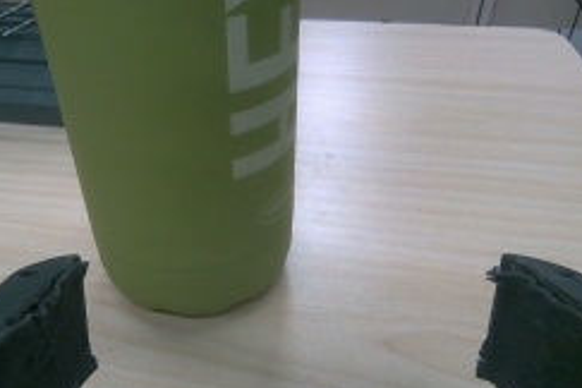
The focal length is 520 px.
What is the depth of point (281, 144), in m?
0.153
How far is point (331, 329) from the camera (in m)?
0.175
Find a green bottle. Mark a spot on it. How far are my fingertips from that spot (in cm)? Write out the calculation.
Where the fingertips would meet: pixel (279, 286), depth ≈ 11.2 cm
Green bottle: pixel (171, 32), depth ≈ 11.8 cm
Forward = object depth - fingertip depth = 11.8 - 11.2 = 0.6 cm
Right of the fingertips ≈ -2.4 cm
Down from the fingertips ≈ -5.8 cm
Total distance = sqrt(forward^2 + right^2 + down^2) = sqrt(0.6^2 + (-2.4)^2 + (-5.8)^2) = 6.3 cm
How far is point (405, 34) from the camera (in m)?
0.404
